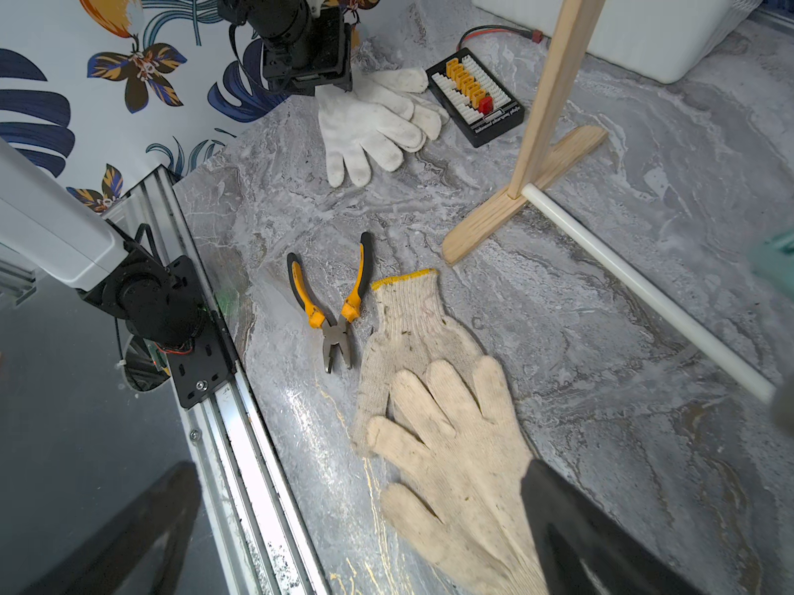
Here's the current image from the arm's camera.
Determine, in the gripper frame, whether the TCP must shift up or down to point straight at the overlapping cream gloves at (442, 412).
Down
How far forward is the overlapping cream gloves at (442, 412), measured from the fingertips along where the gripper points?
174 millimetres
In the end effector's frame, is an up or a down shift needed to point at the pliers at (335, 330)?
Down
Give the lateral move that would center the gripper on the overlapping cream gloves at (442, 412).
Right by 74 millimetres
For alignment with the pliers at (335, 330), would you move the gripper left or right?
Left
